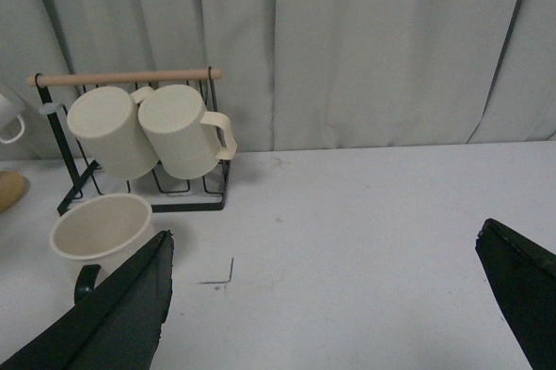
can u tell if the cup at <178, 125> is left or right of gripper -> left
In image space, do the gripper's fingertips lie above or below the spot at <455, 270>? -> above
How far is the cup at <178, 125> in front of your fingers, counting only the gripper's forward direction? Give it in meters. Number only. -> 0.29
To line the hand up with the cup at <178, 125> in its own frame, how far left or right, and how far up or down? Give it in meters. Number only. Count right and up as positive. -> -0.12, -0.11
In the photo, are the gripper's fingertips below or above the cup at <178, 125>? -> below
